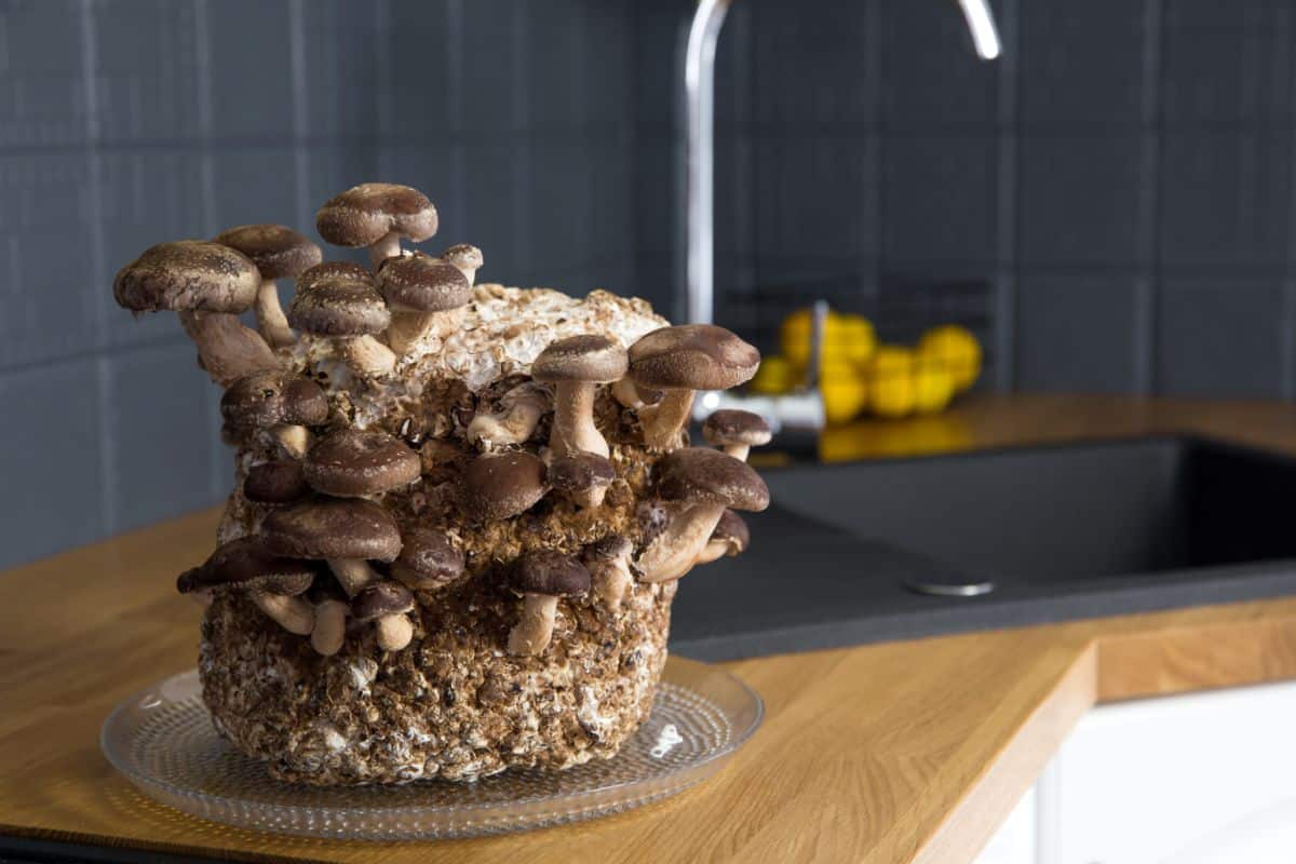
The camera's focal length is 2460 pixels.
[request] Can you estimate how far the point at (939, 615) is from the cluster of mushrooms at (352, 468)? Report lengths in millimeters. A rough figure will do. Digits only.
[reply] 465
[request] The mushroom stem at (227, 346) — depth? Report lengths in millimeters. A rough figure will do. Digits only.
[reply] 971
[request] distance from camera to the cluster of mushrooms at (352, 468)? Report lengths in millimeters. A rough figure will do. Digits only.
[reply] 897
